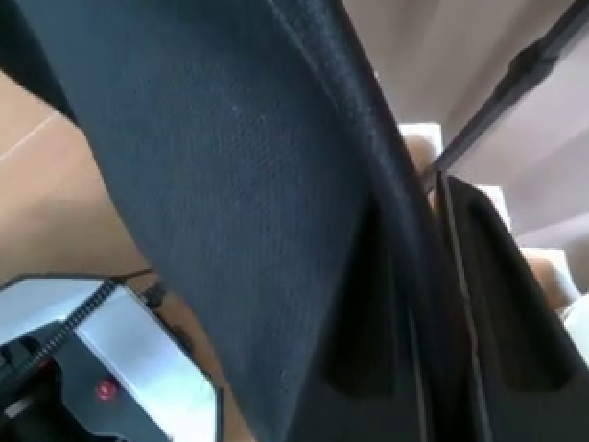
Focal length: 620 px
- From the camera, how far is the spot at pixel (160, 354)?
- about 39.3 inches
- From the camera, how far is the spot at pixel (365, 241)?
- about 4.4 inches
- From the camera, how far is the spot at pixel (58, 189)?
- about 49.0 inches
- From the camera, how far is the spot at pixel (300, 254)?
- about 5.7 inches
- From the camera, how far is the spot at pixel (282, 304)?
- about 6.2 inches
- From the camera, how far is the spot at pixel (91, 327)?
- about 39.3 inches
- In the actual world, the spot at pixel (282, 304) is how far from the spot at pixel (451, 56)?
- about 38.0 inches
